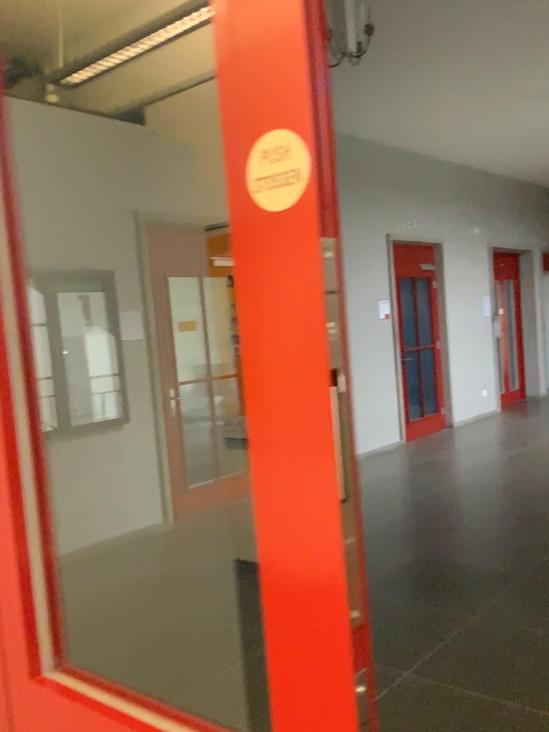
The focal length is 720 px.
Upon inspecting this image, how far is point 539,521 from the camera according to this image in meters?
4.94

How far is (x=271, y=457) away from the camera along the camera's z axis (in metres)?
0.59

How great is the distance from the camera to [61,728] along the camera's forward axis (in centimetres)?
85

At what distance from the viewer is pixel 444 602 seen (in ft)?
12.0

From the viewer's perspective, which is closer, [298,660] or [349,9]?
[298,660]

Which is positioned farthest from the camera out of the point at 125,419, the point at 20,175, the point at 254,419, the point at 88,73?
the point at 88,73

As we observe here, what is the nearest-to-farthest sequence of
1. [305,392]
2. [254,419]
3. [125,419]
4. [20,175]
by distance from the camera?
[305,392] → [254,419] → [20,175] → [125,419]

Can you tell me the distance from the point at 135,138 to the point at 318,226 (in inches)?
37.5

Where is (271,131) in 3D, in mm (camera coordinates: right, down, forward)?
(-2, -178, 548)

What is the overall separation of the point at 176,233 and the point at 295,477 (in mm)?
989

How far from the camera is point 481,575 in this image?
4.01 meters

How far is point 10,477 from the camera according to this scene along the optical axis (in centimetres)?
88

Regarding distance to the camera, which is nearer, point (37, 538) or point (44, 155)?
point (37, 538)

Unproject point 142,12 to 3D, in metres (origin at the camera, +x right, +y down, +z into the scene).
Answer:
(-0.72, -1.93, 3.97)

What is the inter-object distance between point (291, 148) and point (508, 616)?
341 cm

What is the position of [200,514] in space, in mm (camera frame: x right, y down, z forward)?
(-154, 309, 1490)

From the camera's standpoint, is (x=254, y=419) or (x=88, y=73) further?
(x=88, y=73)

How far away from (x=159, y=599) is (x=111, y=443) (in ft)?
1.08

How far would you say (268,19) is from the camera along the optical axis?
54 cm

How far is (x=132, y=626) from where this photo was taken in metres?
1.35

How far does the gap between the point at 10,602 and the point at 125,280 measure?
654 millimetres

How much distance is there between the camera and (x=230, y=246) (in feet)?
1.97

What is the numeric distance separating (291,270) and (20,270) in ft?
1.57
